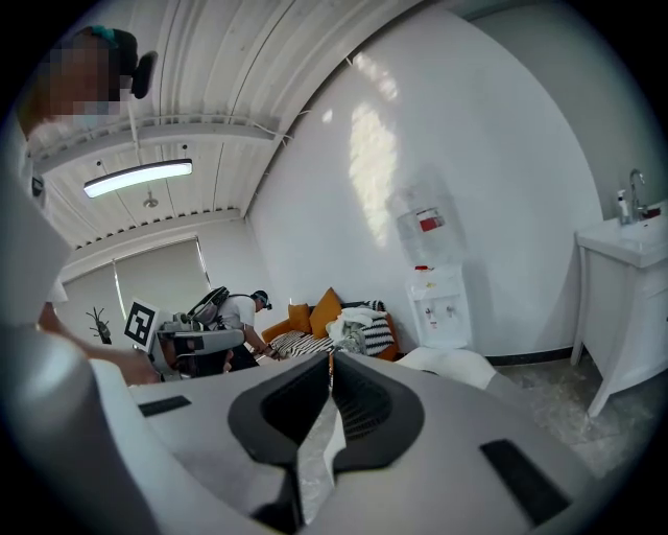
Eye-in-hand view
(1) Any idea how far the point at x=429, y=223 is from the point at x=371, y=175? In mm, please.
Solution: Around 658 mm, point to point.
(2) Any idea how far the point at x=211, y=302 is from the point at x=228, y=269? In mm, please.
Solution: Around 1732 mm, point to point.
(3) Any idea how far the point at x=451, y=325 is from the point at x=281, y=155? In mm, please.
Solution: Around 2467 mm, point to point.
